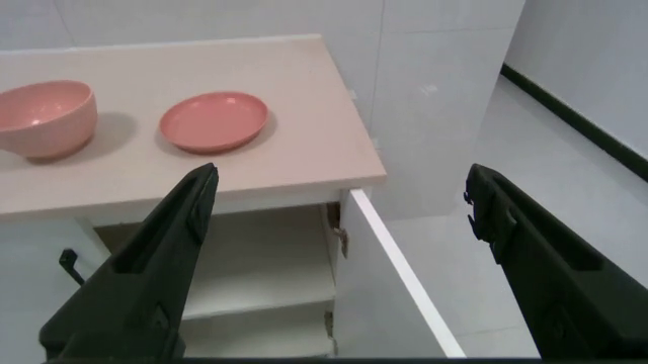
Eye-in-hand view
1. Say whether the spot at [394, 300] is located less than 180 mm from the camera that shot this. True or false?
false
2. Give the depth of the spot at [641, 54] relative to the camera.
1397 mm
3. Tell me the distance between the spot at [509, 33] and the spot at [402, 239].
774 mm
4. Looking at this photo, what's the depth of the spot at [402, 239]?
1288 mm
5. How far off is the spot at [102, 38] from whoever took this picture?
820 mm
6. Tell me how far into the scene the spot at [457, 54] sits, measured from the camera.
994 mm
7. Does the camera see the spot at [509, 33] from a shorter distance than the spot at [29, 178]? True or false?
false
